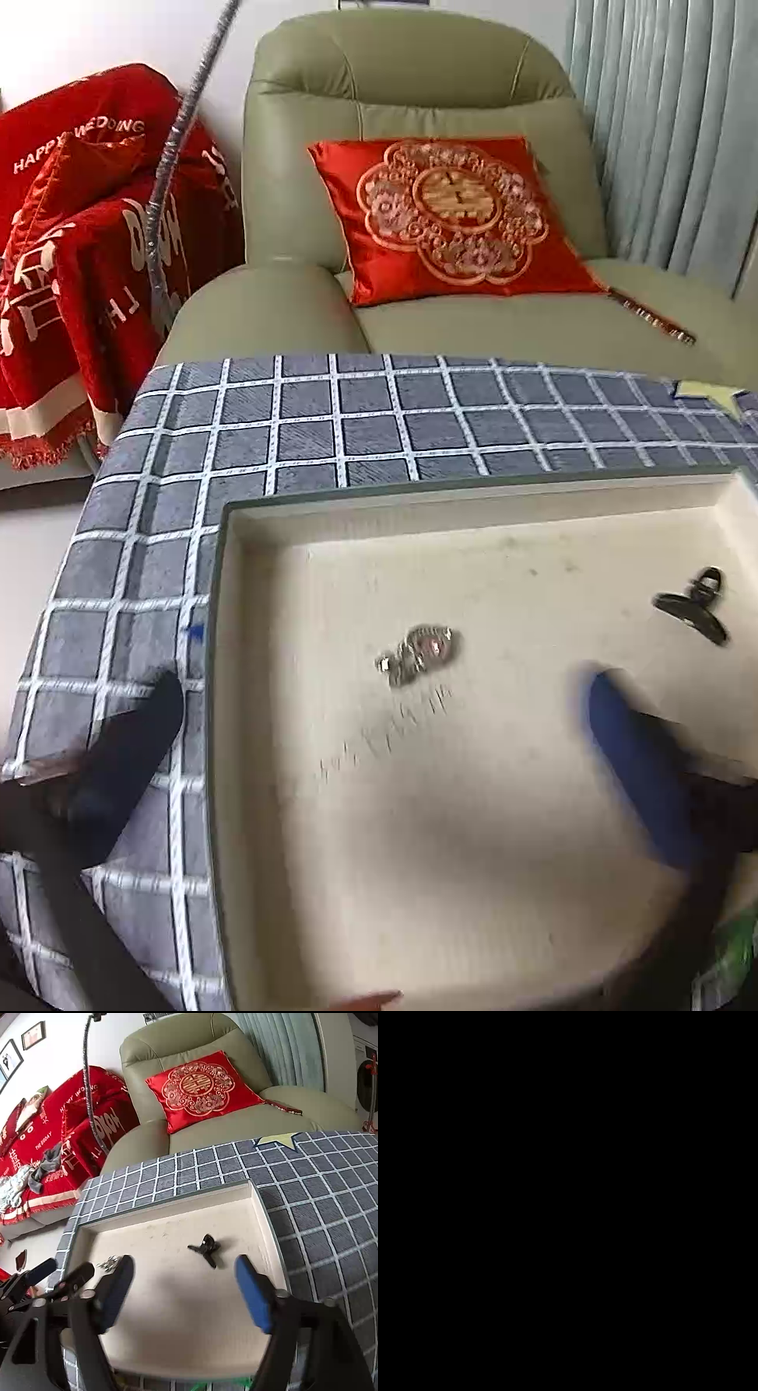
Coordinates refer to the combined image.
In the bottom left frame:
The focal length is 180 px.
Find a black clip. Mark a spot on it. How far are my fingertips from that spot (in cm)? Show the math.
Where the fingertips would meet: at (185, 1261), depth: about 12.9 cm
Black clip: at (207, 1248), depth: about 19.9 cm
Ahead = object depth - fingertip depth = 19.9 - 12.9 = 7.0 cm
Right of the fingertips: about 2.5 cm
Down from the fingertips: about 0.5 cm
Distance = sqrt(ahead^2 + right^2 + down^2) = sqrt(7.0^2 + 2.5^2 + 0.5^2) = 7.4 cm
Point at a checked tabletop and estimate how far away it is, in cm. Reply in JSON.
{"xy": [335, 1200], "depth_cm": 18.3}
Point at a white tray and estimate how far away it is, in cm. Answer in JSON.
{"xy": [265, 1214], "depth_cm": 17.8}
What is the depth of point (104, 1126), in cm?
83.8
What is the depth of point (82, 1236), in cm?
28.1
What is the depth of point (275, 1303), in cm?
6.7
